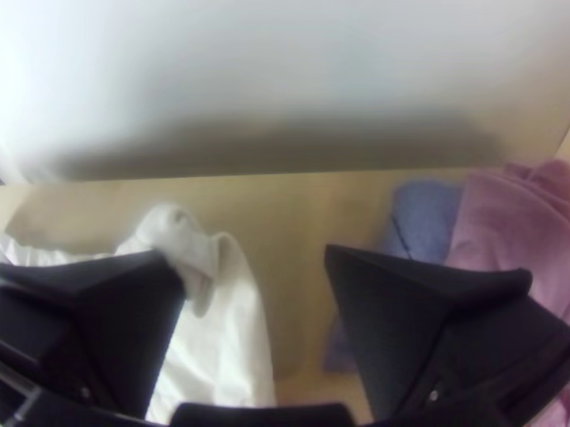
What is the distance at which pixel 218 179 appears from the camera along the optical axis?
282mm

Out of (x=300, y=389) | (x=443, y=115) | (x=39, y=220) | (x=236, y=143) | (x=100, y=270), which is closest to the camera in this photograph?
(x=100, y=270)

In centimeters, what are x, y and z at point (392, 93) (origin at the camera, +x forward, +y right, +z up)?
(36.5, 16.8, 17.8)

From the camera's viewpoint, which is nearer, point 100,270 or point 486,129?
point 100,270

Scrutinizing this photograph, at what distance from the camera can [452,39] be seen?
0.269m

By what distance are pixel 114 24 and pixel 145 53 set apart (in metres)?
0.072

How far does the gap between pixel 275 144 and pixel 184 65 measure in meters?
0.211

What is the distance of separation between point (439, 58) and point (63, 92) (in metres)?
0.671

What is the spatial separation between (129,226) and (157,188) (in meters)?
0.056

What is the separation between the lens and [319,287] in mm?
208

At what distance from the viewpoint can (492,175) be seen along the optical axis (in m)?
0.127

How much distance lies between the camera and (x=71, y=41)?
0.274 metres

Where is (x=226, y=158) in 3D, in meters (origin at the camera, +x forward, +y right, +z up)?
(0.516, -0.113, 0.107)

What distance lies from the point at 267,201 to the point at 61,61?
0.458 m

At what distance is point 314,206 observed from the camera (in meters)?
0.247

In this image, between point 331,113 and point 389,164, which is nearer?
point 331,113

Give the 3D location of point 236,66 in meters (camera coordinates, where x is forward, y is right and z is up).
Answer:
(0.349, -0.069, 0.213)

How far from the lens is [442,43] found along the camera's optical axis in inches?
10.96

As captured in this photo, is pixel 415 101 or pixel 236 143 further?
pixel 236 143

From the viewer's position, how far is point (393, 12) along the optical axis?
0.258 metres

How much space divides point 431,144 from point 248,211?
1.242 feet

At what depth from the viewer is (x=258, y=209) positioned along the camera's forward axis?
0.255 metres

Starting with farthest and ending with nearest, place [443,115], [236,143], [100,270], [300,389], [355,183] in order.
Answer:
[236,143] > [443,115] > [355,183] > [300,389] > [100,270]
